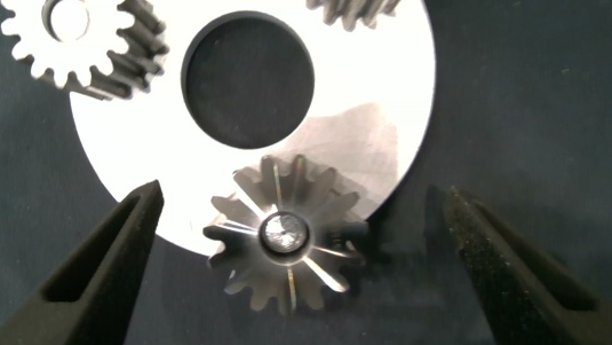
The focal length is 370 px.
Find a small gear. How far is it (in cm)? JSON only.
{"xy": [92, 46], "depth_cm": 11.3}
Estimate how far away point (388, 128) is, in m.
0.142
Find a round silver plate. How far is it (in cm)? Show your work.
Position in the image: (358, 135)
Opposite edges: (77, 127), (424, 127)
Size in pixels = 424 − 77 = 347 px
Physical size ≈ 13.5 cm
Distance = focal length × physical size / size in pixels = 370 × 13.5 / 347 = 14.4 cm
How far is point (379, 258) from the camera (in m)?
0.156
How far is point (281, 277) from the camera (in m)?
0.108
